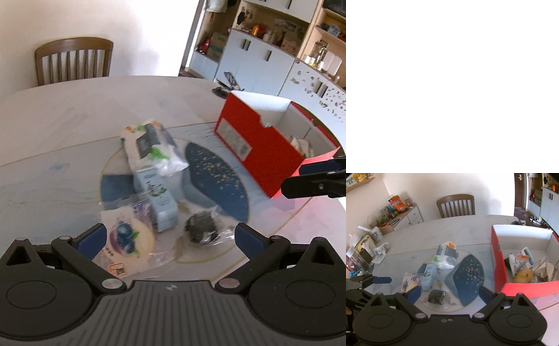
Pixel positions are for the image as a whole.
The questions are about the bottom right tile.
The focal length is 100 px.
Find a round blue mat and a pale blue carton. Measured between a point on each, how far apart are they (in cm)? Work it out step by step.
Round blue mat: pixel (468, 274), depth ≈ 31.9 cm
Pale blue carton: pixel (428, 277), depth ≈ 30.4 cm
Difference across the image ≈ 12.7 cm
Depth difference = 31.9 − 30.4 = 1.5 cm
Distance = √(difference across the image² + depth difference²) = √(12.7² + 1.5²) = 12.8 cm
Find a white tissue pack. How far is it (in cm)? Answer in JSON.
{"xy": [445, 256], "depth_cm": 33.3}
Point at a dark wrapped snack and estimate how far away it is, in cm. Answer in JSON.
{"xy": [436, 296], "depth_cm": 26.3}
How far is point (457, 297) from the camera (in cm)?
27.7
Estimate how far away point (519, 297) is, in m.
0.073
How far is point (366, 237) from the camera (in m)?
0.531
